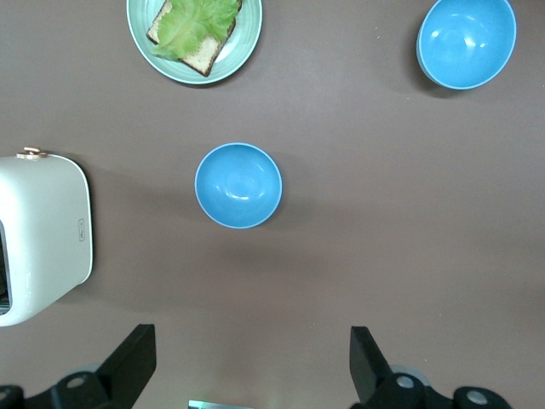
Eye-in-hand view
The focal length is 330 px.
### From the gripper's fingertips, what is the position of the white toaster, in cm? Axes: x right, y up, z backward.
(-31.2, 0.1, -29.7)

